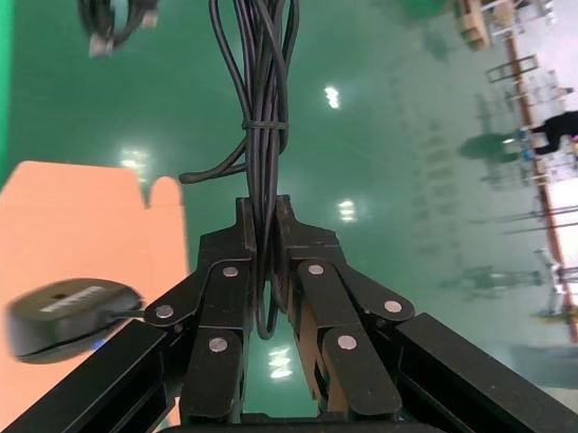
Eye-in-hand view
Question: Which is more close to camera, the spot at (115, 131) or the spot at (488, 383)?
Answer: The spot at (488, 383)

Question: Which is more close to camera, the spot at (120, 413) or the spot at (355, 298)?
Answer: The spot at (120, 413)

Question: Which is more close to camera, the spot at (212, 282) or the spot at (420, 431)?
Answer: The spot at (420, 431)

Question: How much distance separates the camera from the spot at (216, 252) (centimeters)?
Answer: 12.6 centimeters

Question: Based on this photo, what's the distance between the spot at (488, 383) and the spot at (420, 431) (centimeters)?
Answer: 2.2 centimeters

